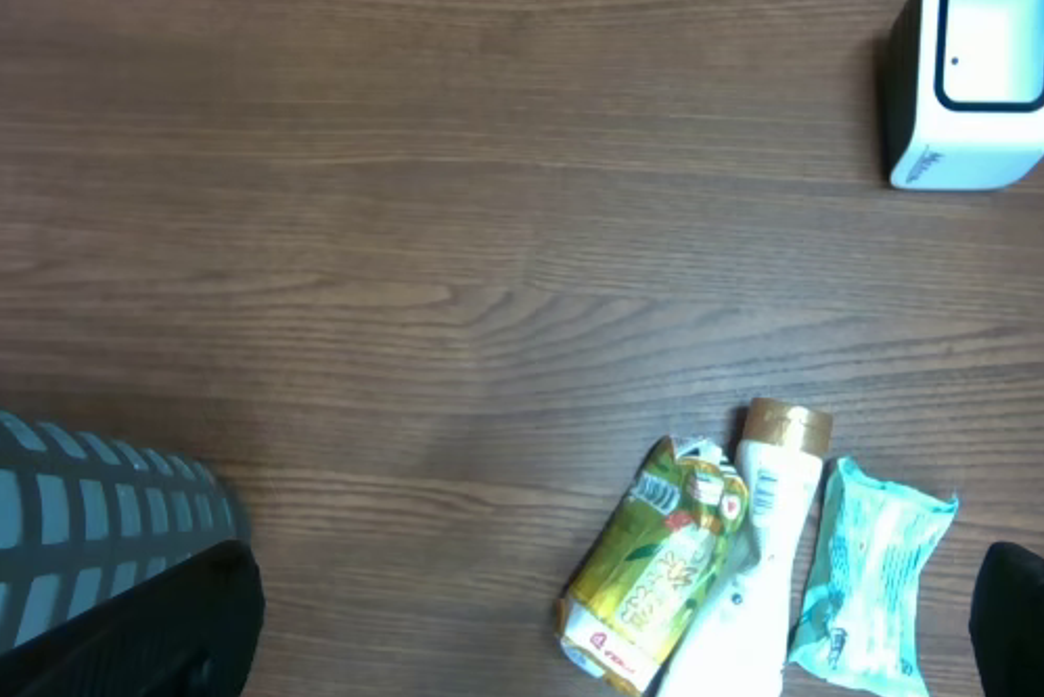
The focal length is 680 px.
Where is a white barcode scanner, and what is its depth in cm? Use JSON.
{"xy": [976, 49], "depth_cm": 40.1}
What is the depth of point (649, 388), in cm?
42.9
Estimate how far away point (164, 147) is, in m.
0.46
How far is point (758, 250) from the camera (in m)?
0.45
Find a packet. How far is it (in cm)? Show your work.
Pixel: (637, 591)
Opposite edges: (588, 671), (721, 453)
Span in pixels = sqrt((721 - 588)**2 + (671 - 453)**2) = 255 px
True span ~ 13.6 cm
Distance from the camera = focal length * true span / span in pixels = 680 * 13.6 / 255 = 36.3 cm
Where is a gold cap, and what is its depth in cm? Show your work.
Pixel: (791, 425)
Opposite edges: (748, 416), (830, 436)
Span in pixels = sqrt((830 - 748)**2 + (436 - 416)**2) = 84 px
True span ~ 4.7 cm
Distance from the camera = focal length * true span / span in pixels = 680 * 4.7 / 84 = 38.0 cm
